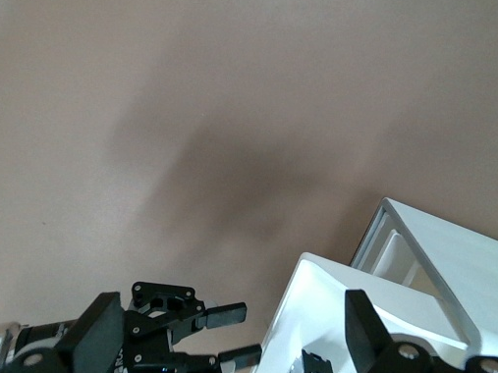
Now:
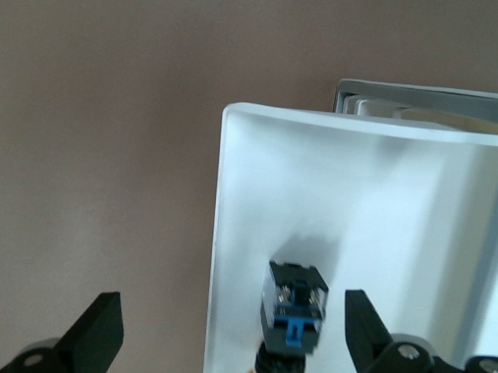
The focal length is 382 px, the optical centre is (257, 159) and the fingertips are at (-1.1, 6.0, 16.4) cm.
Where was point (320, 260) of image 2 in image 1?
[334, 357]
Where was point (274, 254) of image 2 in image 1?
[306, 345]
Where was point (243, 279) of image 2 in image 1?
[281, 353]
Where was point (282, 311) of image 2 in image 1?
out of view
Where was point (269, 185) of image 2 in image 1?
[316, 304]
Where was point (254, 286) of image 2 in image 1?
[287, 359]
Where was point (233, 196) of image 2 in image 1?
[291, 305]
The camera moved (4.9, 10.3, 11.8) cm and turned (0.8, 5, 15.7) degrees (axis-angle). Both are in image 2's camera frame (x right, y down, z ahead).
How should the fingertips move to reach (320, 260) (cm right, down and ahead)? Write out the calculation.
Match in image 1: (334, 357)
Lens distortion: small
Corrected for the turn = (334, 357) rotated by (-0.8, -5, -15.7) degrees = (351, 336)
Disparity in y = 336 − 260 = 76 px
Pixels from centre = 336 − 159 = 177 px
Depth = (focal length × move down − pixels from centre × move ahead) ÷ disparity = (382 × 10.3 − 177 × 11.8) ÷ 76 = (3934.6 − 2088.6) ÷ 76 = 1846 ÷ 76 = 24.3 cm
Right of the camera = (x − centre x) × depth ÷ focal length = (320 − 257) × 24.3 ÷ 382 = 4.0 cm
Down from the camera = (y − centre y) × depth ÷ focal length = (260 − 159) × 24.3 ÷ 382 = 6.4 cm
From the fingertips = (right, down, depth) − fingertips = (4.0, 6.4, 24.3) − (-1.1, 6.0, 16.4) = (5.1, 0.4, 7.9) cm
Would the fingertips close on that exact spot? no
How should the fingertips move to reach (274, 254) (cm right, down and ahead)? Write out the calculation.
Match in image 1: (306, 345)
Lens distortion: small
Corrected for the turn = (306, 345) rotated by (-0.8, -5, -15.7) degrees = (322, 333)
Disparity in y = 333 − 254 = 79 px
Pixels from centre = 333 − 159 = 174 px
Depth = (focal length × move down − pixels from centre × move ahead) ÷ disparity = (382 × 10.3 − 174 × 11.8) ÷ 79 = (3934.6 − 2053.2) ÷ 79 = 1881.4 ÷ 79 = 23.8 cm
Right of the camera = (x − centre x) × depth ÷ focal length = (274 − 257) × 23.8 ÷ 382 = 1.1 cm
Down from the camera = (y − centre y) × depth ÷ focal length = (254 − 159) × 23.8 ÷ 382 = 5.9 cm
From the fingertips = (right, down, depth) − fingertips = (1.1, 5.9, 23.8) − (-1.1, 6.0, 16.4) = (2.2, -0.1, 7.4) cm
Would the fingertips close on that exact spot? no
